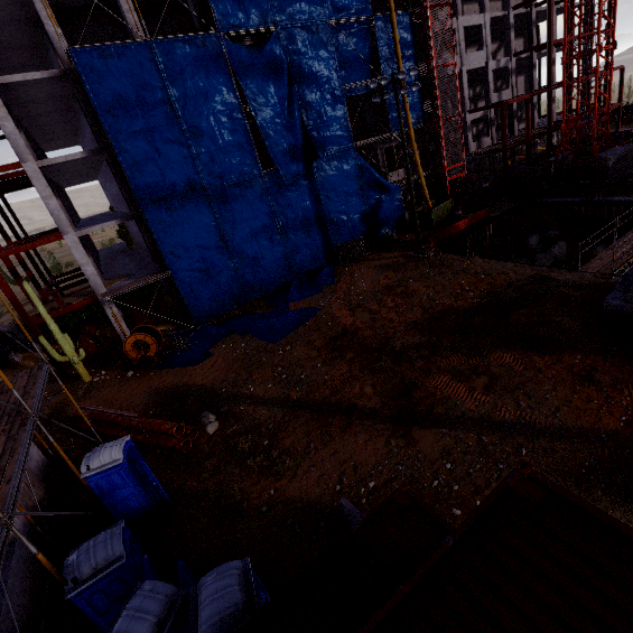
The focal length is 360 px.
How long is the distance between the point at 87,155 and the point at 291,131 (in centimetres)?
1236

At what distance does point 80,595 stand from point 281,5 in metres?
29.1

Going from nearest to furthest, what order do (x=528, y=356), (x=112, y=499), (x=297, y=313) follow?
(x=112, y=499) → (x=528, y=356) → (x=297, y=313)

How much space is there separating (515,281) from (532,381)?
7.91 meters

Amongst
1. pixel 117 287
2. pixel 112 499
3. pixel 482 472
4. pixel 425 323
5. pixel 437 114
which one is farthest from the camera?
pixel 437 114

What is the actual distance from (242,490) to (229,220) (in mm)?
17375

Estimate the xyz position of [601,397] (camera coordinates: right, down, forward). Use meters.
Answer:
(8.64, 2.44, 10.70)

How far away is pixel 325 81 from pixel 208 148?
9892 millimetres

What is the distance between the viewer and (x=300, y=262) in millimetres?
27279

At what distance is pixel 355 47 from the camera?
25592 mm

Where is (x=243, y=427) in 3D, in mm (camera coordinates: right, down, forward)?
(-2719, 4139, 13706)

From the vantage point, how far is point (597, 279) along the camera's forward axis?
16420 mm

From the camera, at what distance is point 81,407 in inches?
591

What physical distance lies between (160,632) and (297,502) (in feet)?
15.0

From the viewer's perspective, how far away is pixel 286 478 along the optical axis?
446 inches

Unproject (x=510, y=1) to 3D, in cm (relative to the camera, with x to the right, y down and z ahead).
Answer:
(1928, -3135, 3392)

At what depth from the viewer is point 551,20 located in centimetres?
3202

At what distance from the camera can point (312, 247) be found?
90.0 feet

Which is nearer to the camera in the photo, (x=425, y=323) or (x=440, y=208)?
(x=425, y=323)

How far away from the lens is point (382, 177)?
3132 cm

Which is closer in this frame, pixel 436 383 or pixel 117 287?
pixel 436 383

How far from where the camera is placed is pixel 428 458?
415 inches

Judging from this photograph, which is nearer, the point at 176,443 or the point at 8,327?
the point at 176,443
